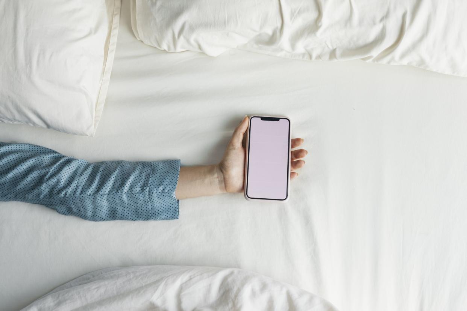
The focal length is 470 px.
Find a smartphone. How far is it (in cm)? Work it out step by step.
Location: (268, 158)
Edge pixels: (266, 199), (269, 116)
Size in the image = sqrt((269 - 266)^2 + (199 - 116)^2) = 83 px
Physical size ≈ 15.0 cm
Distance from the camera = focal length * physical size / size in the image = 470 * 15.0 / 83 = 84.9 cm
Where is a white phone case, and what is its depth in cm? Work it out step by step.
Location: (247, 162)
Edge pixels: (266, 200), (269, 115)
Size in the image = sqrt((269 - 266)^2 + (200 - 115)^2) = 85 px
Physical size ≈ 15.3 cm
Distance from the camera = focal length * physical size / size in the image = 470 * 15.3 / 85 = 84.6 cm
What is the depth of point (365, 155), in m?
0.854
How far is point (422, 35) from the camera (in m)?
0.801
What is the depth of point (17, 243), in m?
0.858
